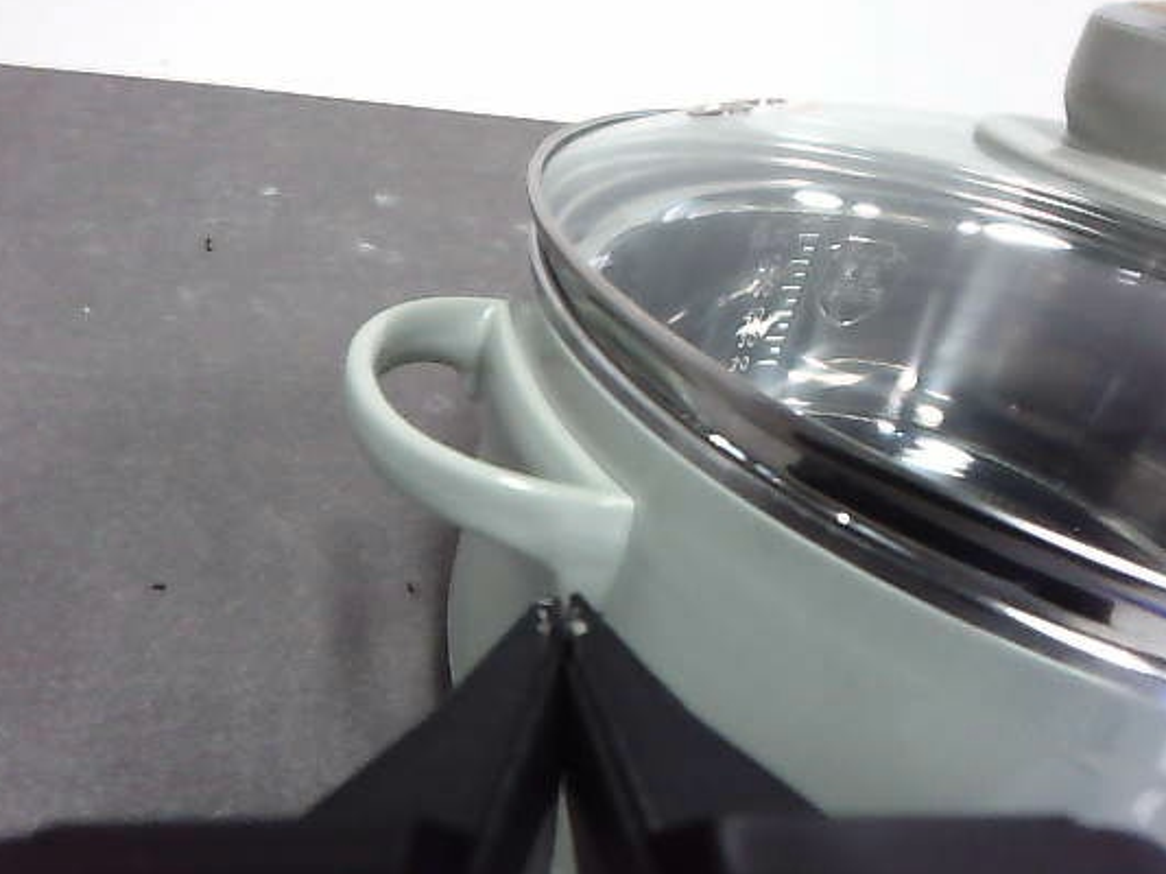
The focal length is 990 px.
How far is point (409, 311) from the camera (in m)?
0.204
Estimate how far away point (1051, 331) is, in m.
0.307
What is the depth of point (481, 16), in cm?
74.5
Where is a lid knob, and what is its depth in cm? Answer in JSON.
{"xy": [1151, 97], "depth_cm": 17.8}
